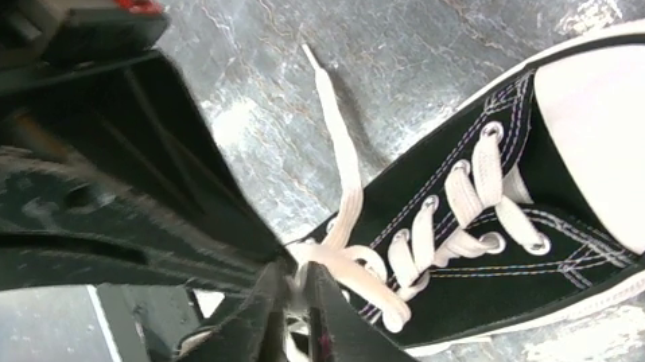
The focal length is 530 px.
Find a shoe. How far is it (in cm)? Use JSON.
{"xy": [581, 178], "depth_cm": 16.6}
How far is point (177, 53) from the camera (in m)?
0.360
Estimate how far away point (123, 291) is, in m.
0.424
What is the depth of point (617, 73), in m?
0.159
